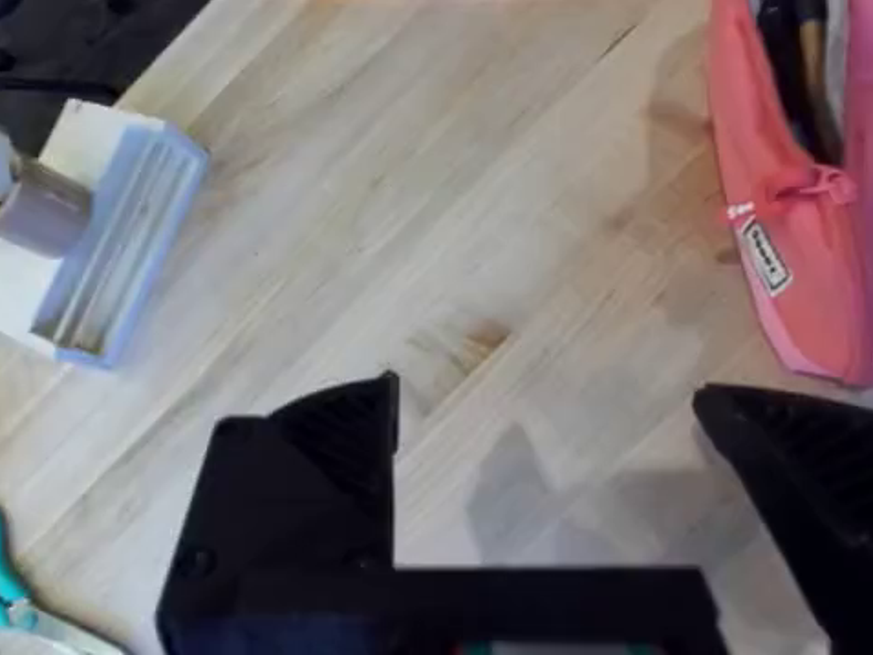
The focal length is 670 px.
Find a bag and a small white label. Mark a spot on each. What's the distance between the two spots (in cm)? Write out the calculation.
Bag: at (840, 225), depth ≈ 26.2 cm
Small white label: at (773, 271), depth ≈ 30.3 cm
Offset in the image plane ≈ 1.5 cm
Depth offset = 30.3 - 26.2 = 4.1 cm
Total distance = √(offset in the image plane² + depth offset²) = √(1.5² + 4.1²) = 4.4 cm
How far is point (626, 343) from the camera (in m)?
0.358
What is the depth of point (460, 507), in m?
0.369
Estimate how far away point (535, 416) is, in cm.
36.6
